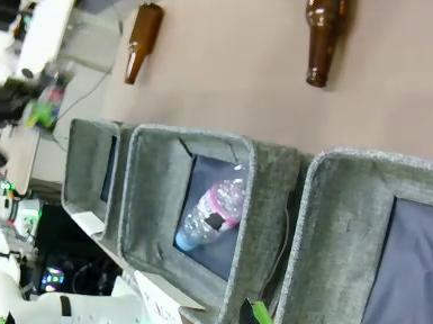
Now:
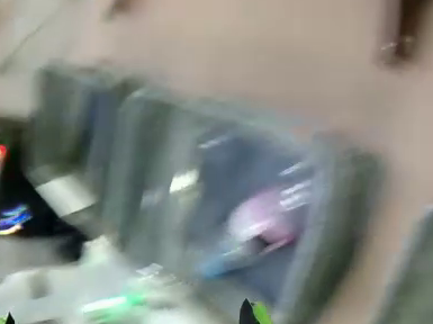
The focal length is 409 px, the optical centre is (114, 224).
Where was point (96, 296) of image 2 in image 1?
[114, 322]
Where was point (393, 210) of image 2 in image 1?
hidden
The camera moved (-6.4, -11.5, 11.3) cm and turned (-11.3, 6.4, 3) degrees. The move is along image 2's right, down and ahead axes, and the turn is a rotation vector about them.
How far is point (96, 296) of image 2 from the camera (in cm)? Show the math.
Match in image 1: (114, 322)
Lens distortion: small
With the camera's turn undone = (114, 322) rotated by (11.3, -6.4, -3) degrees = (72, 241)
Shift in y = 241 - 296 = -55 px
Pixels from centre = 241 - 224 = 17 px
Depth = (focal length · move down - pixels from centre · move ahead) / shift = (409 · (-11.5) - 17 · 11.3) / (-55) = (-4703.5 - 192.1) / (-55) = -4895.6 / (-55) = 89.0 cm
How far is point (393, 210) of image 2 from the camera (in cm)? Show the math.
Match in image 1: hidden, so can't triangulate
Depth by eye ≈ 31.0 cm
